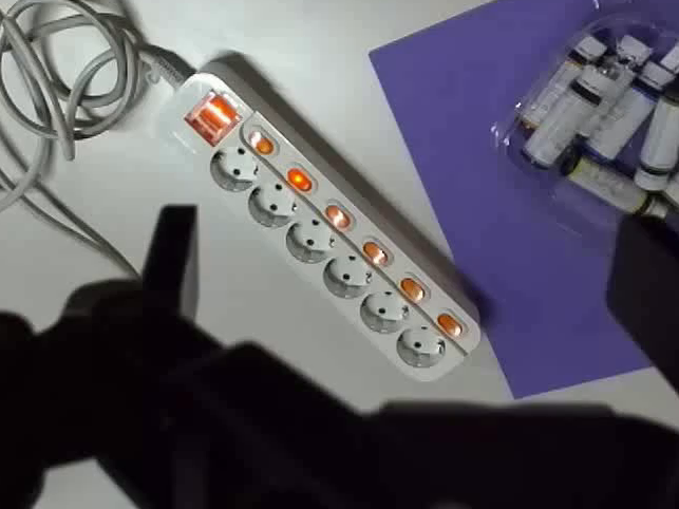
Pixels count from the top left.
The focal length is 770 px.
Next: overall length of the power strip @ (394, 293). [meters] 0.315 m
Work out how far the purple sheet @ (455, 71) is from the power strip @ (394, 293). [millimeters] 182 mm
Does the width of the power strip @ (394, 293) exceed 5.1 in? No
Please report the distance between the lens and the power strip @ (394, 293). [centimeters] 62.1 cm
